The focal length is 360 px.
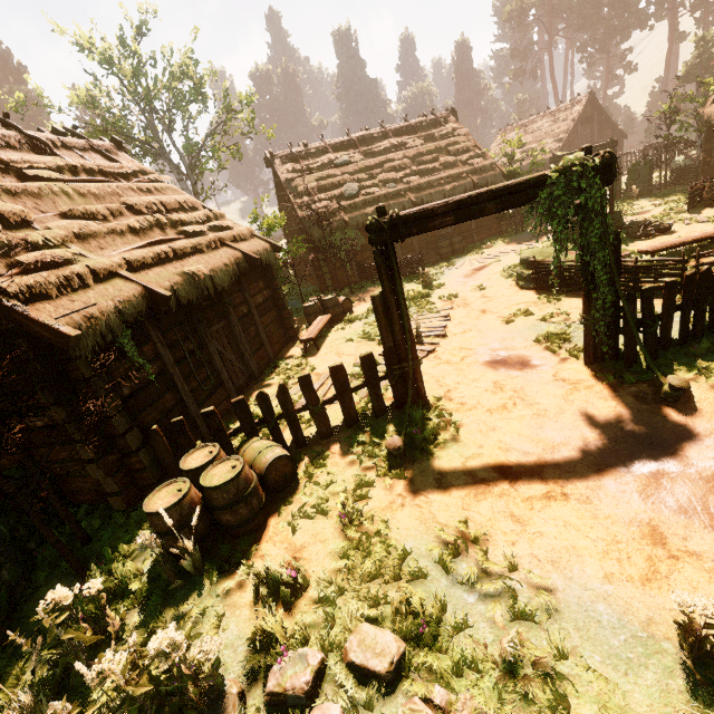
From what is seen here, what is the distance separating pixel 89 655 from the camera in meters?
4.10

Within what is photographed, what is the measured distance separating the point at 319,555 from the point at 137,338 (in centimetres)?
538

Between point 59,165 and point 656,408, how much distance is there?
1359 centimetres

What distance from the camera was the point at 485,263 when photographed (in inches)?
661

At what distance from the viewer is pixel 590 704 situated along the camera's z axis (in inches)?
111

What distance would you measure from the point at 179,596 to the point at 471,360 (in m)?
7.16

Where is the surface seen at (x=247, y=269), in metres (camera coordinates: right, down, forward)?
(-3.50, -2.79, 11.36)

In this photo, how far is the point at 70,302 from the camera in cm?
574

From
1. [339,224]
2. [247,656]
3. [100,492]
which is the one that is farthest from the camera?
[339,224]

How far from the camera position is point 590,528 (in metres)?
4.18

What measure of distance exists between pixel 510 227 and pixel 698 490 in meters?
22.6

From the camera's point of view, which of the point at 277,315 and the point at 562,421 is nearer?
the point at 562,421

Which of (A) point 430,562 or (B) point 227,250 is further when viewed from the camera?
(B) point 227,250

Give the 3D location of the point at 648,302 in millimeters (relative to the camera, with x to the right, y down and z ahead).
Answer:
(5050, -937, 6180)

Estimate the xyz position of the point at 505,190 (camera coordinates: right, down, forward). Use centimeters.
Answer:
(233, -261, 559)

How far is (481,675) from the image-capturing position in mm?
3145

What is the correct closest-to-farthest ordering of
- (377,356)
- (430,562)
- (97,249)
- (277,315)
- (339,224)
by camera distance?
(430,562)
(97,249)
(377,356)
(277,315)
(339,224)

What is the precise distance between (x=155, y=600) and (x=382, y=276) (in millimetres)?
5697

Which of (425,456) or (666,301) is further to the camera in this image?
(666,301)

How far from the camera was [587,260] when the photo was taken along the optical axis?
20.0ft

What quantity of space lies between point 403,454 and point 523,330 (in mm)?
5442

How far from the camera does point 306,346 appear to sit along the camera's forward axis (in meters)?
11.7

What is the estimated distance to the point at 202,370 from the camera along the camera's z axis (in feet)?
28.3
